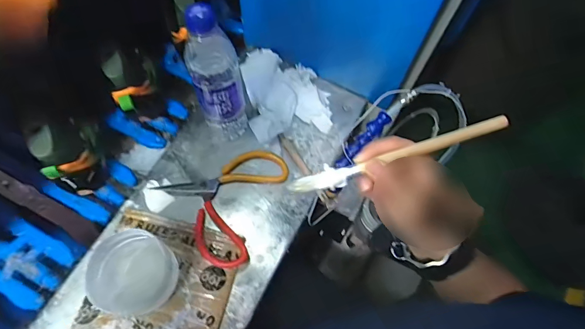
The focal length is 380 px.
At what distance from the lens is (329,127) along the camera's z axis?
2.039 feet

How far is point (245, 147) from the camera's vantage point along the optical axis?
1.984 ft

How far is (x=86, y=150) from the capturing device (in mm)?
546

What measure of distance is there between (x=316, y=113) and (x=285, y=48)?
132mm

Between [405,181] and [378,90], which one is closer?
[405,181]

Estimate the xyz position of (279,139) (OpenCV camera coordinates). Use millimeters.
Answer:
(-20, -39, 595)

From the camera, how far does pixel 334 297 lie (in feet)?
1.446

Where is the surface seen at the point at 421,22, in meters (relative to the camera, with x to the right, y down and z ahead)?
(0.160, -0.176, 0.467)

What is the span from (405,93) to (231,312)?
0.372 metres

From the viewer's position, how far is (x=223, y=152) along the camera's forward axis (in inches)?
23.59

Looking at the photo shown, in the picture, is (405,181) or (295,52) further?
(295,52)

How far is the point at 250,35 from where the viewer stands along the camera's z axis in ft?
2.182

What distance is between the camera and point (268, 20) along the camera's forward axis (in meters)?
0.626

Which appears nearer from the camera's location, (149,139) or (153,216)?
(153,216)

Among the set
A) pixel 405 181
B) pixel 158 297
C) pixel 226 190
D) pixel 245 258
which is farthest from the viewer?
pixel 226 190

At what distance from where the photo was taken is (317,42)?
62.0 centimetres

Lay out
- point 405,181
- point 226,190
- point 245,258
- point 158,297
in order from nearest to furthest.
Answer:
point 405,181
point 158,297
point 245,258
point 226,190

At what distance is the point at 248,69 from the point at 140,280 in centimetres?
38.9

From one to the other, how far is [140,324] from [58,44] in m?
0.396

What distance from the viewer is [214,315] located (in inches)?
19.09

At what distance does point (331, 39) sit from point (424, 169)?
1.139ft

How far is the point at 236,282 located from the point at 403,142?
311mm

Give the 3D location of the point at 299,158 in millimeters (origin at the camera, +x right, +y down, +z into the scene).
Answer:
(11, -9, 591)
